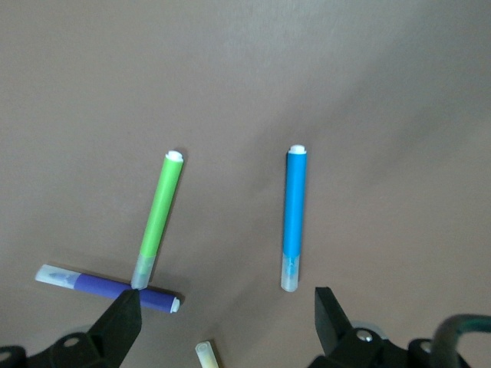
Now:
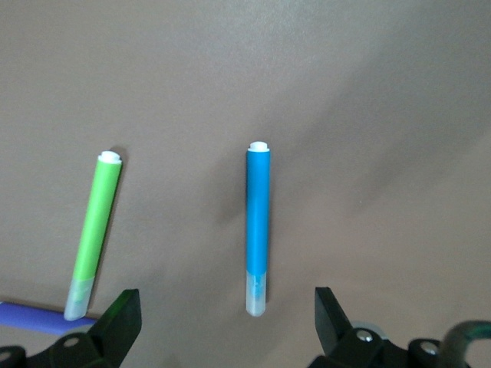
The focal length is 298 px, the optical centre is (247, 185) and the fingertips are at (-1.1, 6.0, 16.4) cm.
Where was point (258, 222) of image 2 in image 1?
[295, 213]
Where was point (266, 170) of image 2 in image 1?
[303, 170]
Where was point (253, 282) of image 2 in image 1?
[289, 263]
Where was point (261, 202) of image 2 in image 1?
[298, 196]
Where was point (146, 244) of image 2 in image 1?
[199, 229]
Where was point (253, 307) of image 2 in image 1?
[287, 284]
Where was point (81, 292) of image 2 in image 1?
[146, 267]
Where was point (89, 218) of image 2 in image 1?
[155, 206]
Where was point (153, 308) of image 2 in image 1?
[202, 283]
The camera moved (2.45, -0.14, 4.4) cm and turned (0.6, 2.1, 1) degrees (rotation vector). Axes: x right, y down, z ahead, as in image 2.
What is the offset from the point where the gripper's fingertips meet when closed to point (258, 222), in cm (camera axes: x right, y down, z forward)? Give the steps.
Same point in image 1: (295, 213)
Lens distortion: small
Without the rotation = (295, 213) rotated by (-0.6, -2.1, -1) degrees = (284, 215)
Disparity in x = 284 - 258 = 26 px
Pixels from centre = 284 - 247 = 37 px
Depth = (focal length × move right - pixels from centre × move ahead) / disparity = (298 × 2.45 - 37 × 4.4) / 26 = (730.1 - 162.8) / 26 = 567.3 / 26 = 21.8 cm
Right of the camera = (x - centre x) × depth / focal length = (258 - 247) × 21.8 / 298 = 0.8 cm
Down from the camera = (y - centre y) × depth / focal length = (222 - 185) × 21.8 / 298 = 2.7 cm
Offset = (right, down, depth) - fingertips = (0.8, 2.7, 21.8) - (-1.1, 6.0, 16.4) = (1.9, -3.3, 5.4) cm
Is that point where the fingertips would close? no
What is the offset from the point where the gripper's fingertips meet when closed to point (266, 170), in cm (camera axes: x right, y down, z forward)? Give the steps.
Same point in image 1: (303, 170)
Lens distortion: small
Without the rotation = (303, 170) rotated by (-0.6, -2.1, -1) degrees = (291, 172)
Disparity in x = 291 - 266 = 25 px
Pixels from centre = 291 - 247 = 44 px
Depth = (focal length × move right - pixels from centre × move ahead) / disparity = (298 × 2.45 - 44 × 4.4) / 25 = (730.1 - 193.6) / 25 = 536.5 / 25 = 21.5 cm
Right of the camera = (x - centre x) × depth / focal length = (266 - 247) × 21.5 / 298 = 1.4 cm
Down from the camera = (y - centre y) × depth / focal length = (170 - 185) × 21.5 / 298 = -1.1 cm
Offset = (right, down, depth) - fingertips = (1.4, -1.1, 21.5) - (-1.1, 6.0, 16.4) = (2.5, -7.1, 5.1) cm
Is that point where the fingertips would close? no
